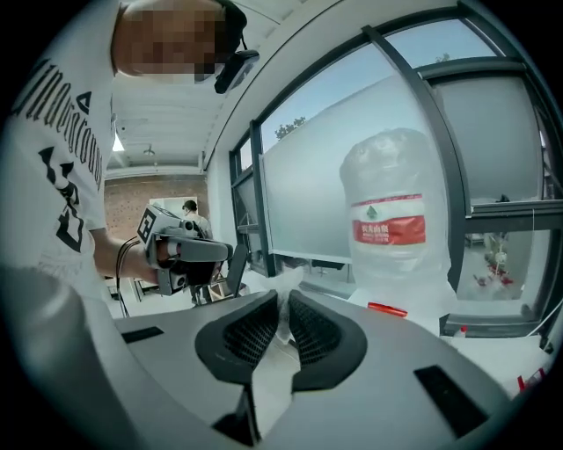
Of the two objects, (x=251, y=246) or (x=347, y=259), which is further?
(x=251, y=246)

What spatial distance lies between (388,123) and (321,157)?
53.7cm

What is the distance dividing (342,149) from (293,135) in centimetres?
57.9

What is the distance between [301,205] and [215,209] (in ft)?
6.31

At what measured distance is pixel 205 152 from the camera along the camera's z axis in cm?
242.3

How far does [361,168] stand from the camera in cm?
27.2

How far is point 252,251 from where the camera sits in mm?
2232

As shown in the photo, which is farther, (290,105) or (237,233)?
(237,233)

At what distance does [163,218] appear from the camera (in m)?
0.20

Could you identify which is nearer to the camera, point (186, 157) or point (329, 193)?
point (329, 193)

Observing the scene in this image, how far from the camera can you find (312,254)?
119.3 centimetres

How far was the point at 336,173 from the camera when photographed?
0.90 m

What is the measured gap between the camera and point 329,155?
35.99 inches

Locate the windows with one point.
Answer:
(350,105)

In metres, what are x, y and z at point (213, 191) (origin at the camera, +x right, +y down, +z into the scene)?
(-1.397, -0.705, 2.427)

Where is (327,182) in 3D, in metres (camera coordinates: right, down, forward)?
(0.343, -0.341, 0.970)

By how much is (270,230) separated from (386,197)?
148.2 cm

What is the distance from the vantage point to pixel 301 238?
1277 mm
